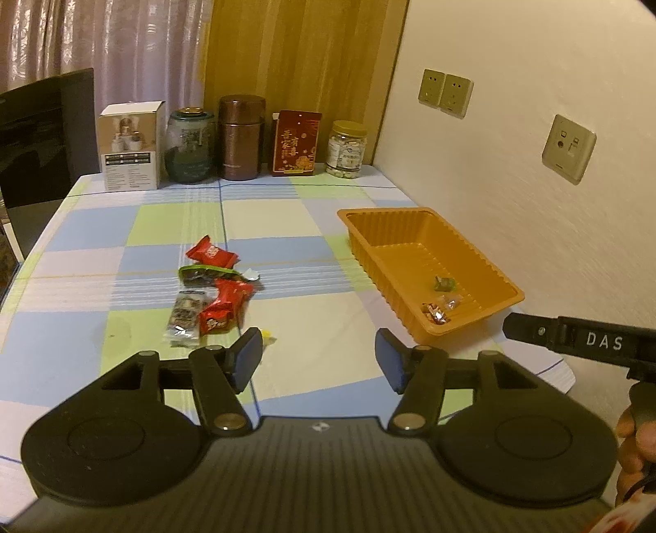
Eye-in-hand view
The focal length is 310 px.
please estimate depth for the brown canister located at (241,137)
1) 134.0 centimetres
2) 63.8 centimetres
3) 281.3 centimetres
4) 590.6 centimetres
2

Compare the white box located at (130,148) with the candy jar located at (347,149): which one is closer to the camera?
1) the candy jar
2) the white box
2

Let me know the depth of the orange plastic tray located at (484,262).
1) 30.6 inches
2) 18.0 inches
2

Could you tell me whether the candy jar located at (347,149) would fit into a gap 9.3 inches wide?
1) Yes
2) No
1

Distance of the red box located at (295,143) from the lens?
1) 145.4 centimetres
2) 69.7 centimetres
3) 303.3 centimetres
2

